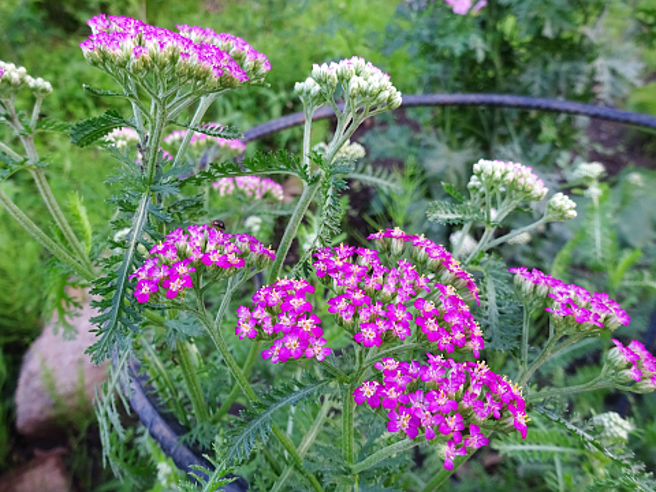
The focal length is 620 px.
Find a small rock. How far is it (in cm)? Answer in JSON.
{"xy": [58, 379], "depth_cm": 55.7}
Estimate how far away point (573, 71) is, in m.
0.58
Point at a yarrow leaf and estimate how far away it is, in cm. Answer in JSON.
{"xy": [252, 168], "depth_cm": 24.5}
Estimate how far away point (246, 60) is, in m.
0.27
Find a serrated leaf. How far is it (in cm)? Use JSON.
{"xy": [120, 287], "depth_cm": 22.8}
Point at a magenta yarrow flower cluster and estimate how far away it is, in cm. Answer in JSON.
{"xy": [164, 53], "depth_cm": 22.8}
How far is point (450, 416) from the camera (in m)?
0.23
